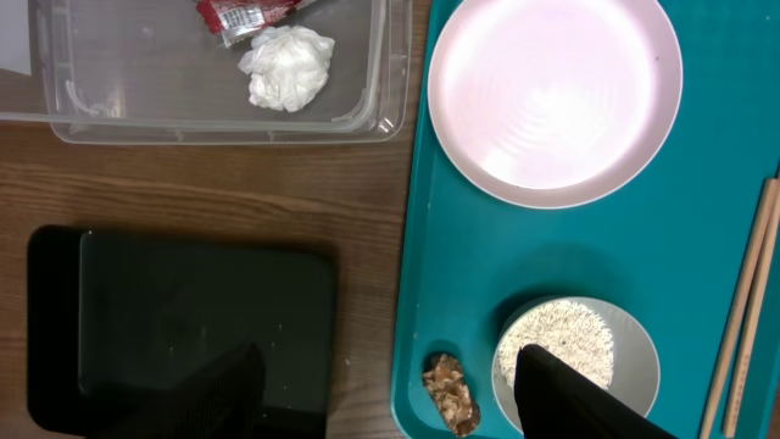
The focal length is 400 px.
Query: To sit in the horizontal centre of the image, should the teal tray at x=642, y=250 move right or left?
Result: left
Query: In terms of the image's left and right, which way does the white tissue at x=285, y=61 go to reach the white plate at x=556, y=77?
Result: right
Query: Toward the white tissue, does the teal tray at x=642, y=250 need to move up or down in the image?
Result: up
